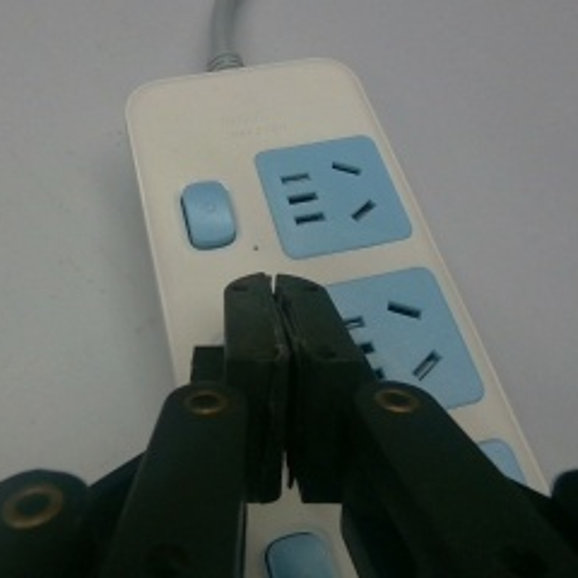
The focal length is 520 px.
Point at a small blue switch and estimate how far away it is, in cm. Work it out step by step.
Pixel: (205, 198)
Edge pixels: (185, 220), (229, 209)
Apparent span = sqrt((229 - 185)**2 + (220 - 209)**2) = 45 px
Real span ~ 1.1 cm
Depth = focal length * real span / apparent span = 520 * 1.1 / 45 = 12.7 cm
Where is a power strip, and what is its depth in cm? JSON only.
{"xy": [273, 184], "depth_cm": 13.7}
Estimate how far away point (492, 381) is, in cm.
11.5
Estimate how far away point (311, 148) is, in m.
0.14
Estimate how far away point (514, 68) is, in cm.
20.0
